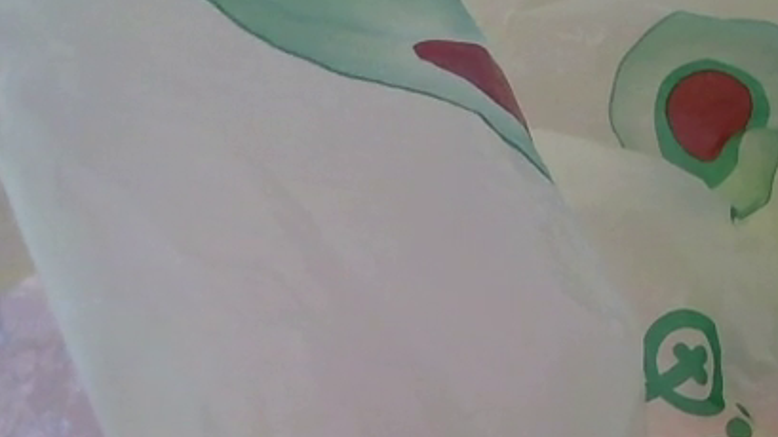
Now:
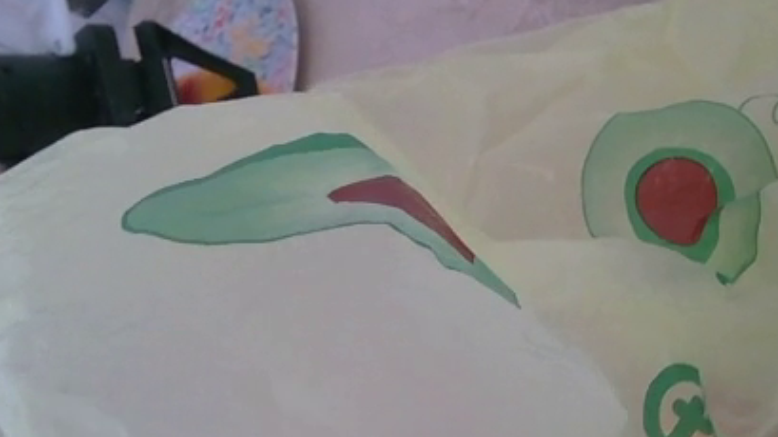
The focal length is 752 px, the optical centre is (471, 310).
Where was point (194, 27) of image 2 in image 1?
out of view
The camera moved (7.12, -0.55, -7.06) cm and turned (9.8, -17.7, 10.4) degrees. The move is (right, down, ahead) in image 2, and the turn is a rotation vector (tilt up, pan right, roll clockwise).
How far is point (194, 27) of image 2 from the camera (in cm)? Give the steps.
In image 1: out of view, so can't triangulate
Estimated depth ≈ 60.7 cm
